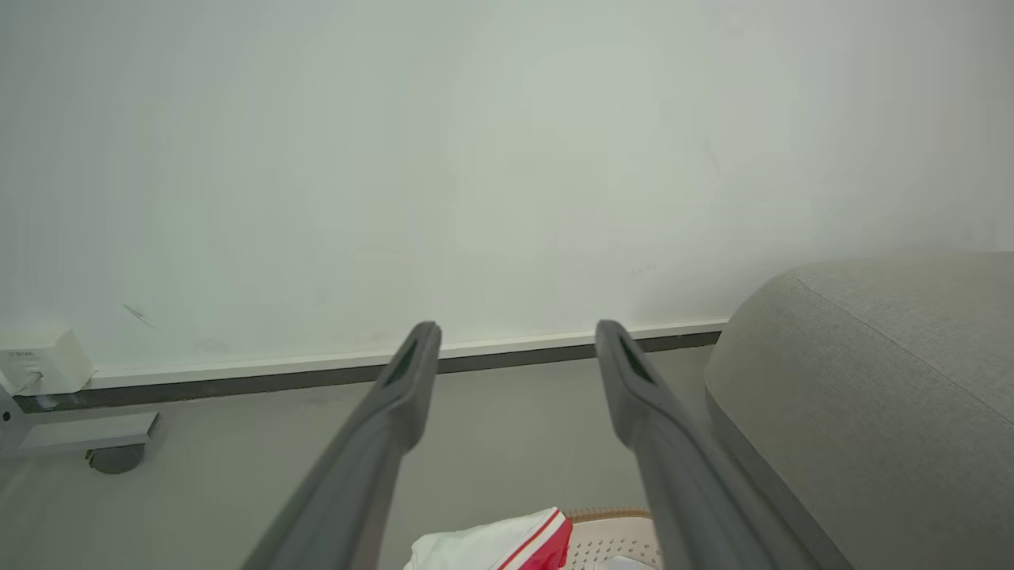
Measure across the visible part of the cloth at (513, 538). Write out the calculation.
Real size ≈ 14.5 cm
Edges: (419, 538), (569, 538)
Size in pixels = 569 - 419 = 150 px
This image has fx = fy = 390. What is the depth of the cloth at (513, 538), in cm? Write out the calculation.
Depth = focal length · real size / size in pixels = 390 · 14.5 / 150 = 37.7 cm
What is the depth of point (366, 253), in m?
0.593
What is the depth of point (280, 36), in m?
0.428
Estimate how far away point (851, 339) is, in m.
0.422
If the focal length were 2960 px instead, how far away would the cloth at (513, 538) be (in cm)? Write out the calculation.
Depth = focal length · real size / size in pixels = 2960 · 14.5 / 150 = 286.1 cm
